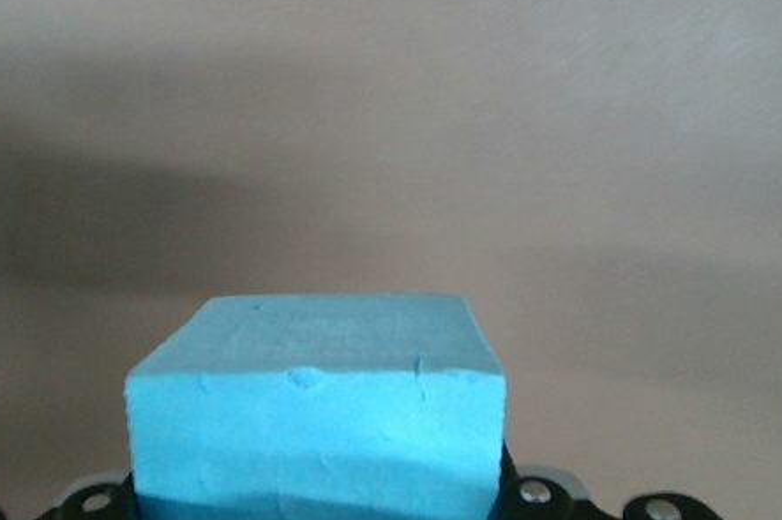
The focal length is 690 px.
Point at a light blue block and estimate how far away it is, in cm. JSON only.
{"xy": [315, 434], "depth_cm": 11.0}
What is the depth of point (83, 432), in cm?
37.9
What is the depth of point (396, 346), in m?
0.12
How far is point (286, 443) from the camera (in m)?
0.11
